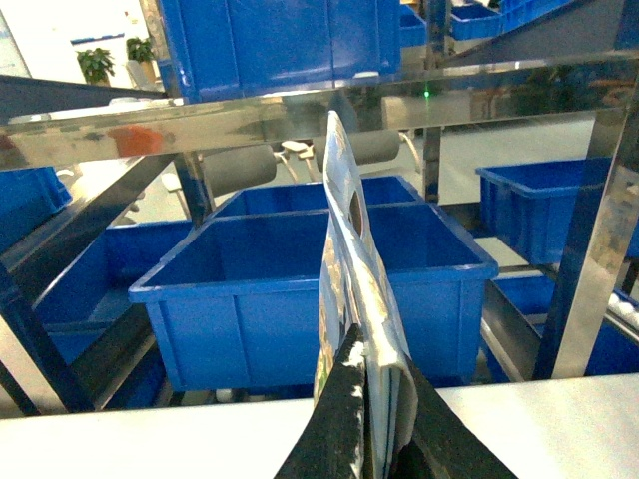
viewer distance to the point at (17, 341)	455mm.
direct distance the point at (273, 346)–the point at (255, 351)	27mm.
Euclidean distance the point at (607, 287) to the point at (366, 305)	422mm.
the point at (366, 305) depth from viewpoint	85mm.
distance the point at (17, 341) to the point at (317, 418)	531mm.
